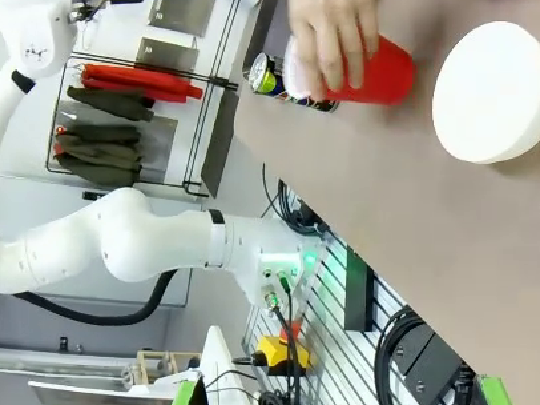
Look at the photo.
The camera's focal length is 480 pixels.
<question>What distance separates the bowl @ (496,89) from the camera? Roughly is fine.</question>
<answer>320 millimetres</answer>
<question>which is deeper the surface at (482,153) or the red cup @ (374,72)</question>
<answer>The red cup @ (374,72)</answer>
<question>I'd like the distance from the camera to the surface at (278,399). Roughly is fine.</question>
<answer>873 millimetres</answer>
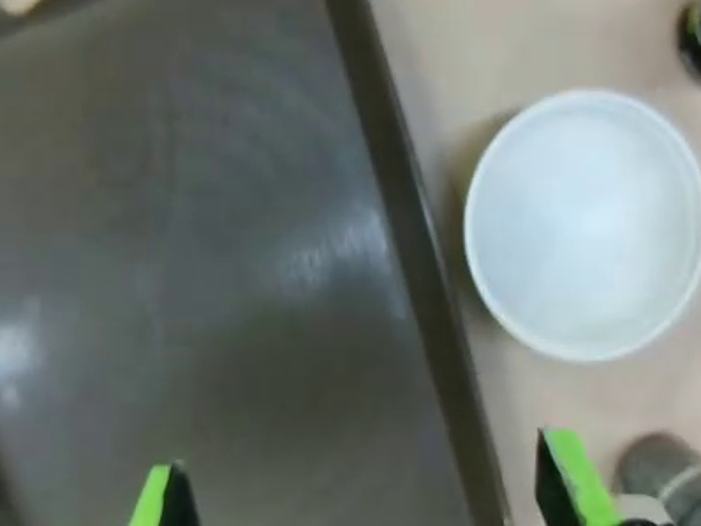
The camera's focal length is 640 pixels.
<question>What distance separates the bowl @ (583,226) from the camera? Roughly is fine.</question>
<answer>303 millimetres</answer>
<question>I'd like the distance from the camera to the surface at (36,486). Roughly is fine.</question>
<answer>306 millimetres</answer>
